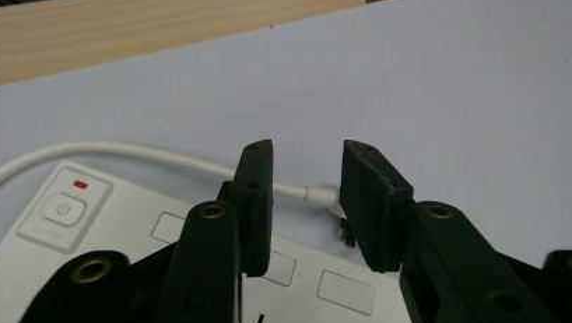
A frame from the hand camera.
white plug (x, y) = (330, 199)
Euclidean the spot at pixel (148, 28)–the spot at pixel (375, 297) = 0.272 metres.
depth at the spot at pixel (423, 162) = 0.221 metres.
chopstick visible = No.
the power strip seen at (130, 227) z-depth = 0.151 metres.
